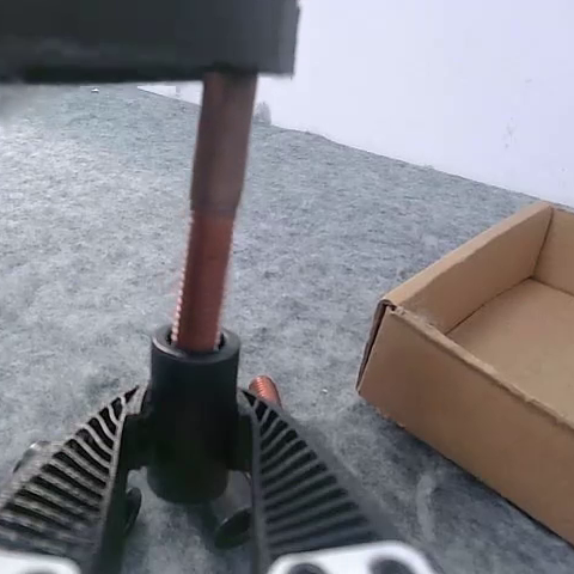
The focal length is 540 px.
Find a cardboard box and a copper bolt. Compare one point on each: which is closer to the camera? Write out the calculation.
Cardboard box: pixel (494, 389), depth ~ 15.4 cm
Copper bolt: pixel (229, 92), depth ~ 8.6 cm
Comparison: 8.6 < 15.4
Answer: copper bolt
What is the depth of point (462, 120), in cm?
40.3
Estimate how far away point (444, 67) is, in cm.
39.4
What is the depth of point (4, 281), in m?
0.261
